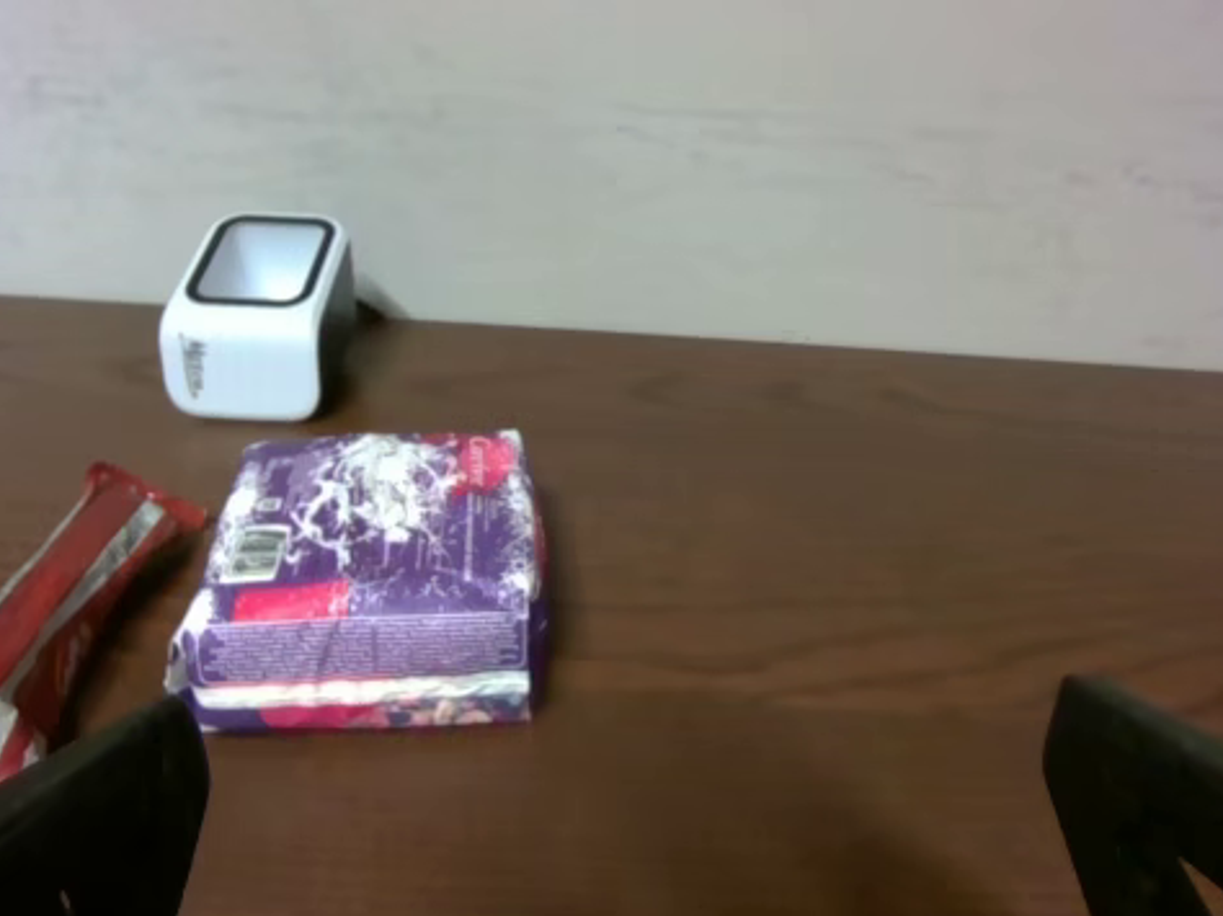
Q: If a scanner read this picture from top to bottom, which of the white barcode scanner or the purple snack pack would get scanned last?
A: the purple snack pack
Q: Pulling the purple snack pack toward the side edge of the photo it's farthest from: right or left?
A: right
Q: Would the purple snack pack be in the half of this photo touching the neighbouring image if the neighbour went on the left?
A: yes
Q: If the robot collected items in top-down order as shown in the photo, which of the white barcode scanner or the purple snack pack would be collected later?
A: the purple snack pack
Q: If depth keying removed only the more distant of the white barcode scanner and the purple snack pack, would the purple snack pack stay in the picture?
A: yes
Q: For someone behind the camera facing the same way, is the white barcode scanner on their right-hand side?
A: no
